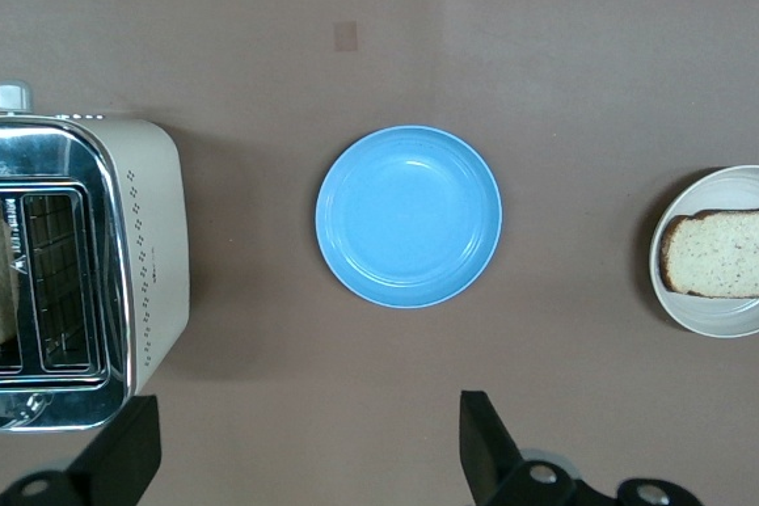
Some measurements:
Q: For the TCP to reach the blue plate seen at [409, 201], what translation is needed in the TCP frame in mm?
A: 79 mm right, 41 mm up, 391 mm forward
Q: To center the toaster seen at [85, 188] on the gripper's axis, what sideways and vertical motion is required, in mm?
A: 177 mm left, 62 mm up
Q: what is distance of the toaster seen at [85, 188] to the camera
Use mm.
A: 365 mm
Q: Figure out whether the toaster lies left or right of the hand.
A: left
